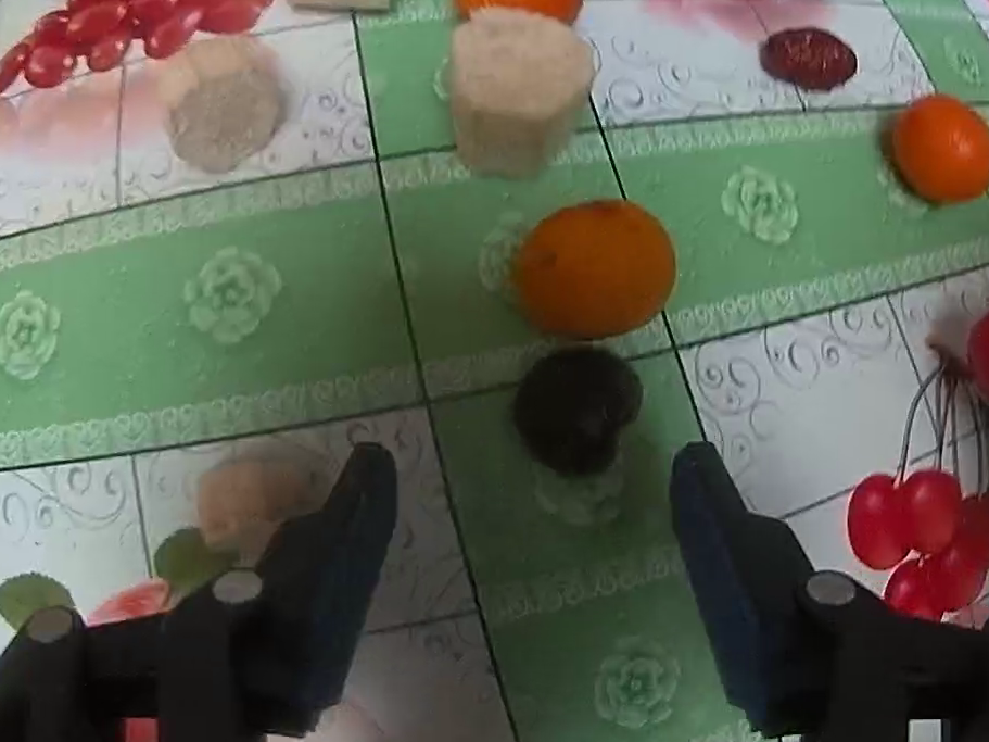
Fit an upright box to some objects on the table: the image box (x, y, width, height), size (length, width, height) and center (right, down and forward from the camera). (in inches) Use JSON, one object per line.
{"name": "small orange fruit", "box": [510, 200, 166, 140], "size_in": [1.3, 0.9, 1.0], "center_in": [0.8, -0.7, 5.4]}
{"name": "beige food chunk", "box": [448, 8, 146, 170], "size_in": [1.2, 1.1, 1.2], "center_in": [0.1, -2.4, 5.6]}

